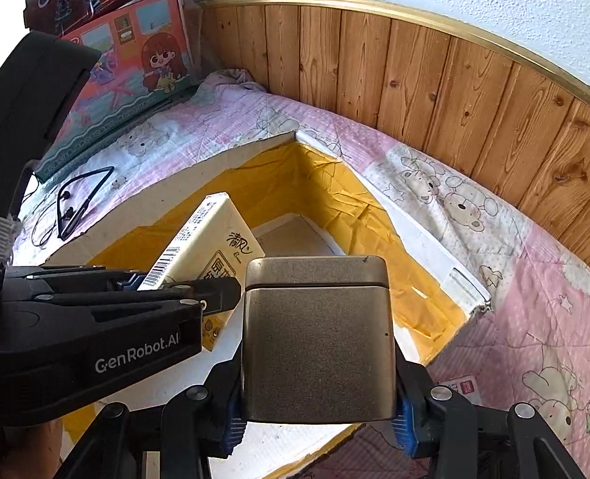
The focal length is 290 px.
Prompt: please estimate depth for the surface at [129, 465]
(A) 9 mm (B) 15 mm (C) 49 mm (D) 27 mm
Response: C

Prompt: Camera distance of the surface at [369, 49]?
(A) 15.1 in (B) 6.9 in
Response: A

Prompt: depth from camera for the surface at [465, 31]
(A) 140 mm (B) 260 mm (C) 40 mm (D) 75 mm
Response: B

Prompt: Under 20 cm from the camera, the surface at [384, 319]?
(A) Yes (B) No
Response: A

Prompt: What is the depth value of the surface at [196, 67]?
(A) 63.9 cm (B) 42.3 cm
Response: A

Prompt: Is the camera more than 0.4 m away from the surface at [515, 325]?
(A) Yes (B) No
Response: B

